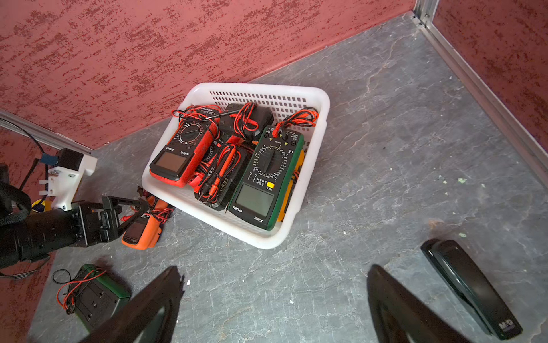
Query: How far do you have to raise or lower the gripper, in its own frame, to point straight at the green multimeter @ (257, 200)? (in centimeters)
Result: 10.3 cm down
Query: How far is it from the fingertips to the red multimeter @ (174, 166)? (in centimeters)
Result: around 34.6 cm
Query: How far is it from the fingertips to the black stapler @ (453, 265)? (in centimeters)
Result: around 27.0 cm
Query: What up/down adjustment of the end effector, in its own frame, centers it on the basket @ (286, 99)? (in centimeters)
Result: 3.3 cm up
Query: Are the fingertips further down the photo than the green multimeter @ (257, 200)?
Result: yes
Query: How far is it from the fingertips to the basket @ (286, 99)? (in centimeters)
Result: around 33.2 cm
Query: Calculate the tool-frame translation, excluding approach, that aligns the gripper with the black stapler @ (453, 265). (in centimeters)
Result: 22.3 cm right / 11.6 cm down
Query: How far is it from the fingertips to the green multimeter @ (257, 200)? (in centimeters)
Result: around 23.1 cm
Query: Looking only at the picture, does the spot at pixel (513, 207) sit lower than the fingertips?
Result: no
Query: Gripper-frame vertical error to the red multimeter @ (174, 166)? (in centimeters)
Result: 7.8 cm down
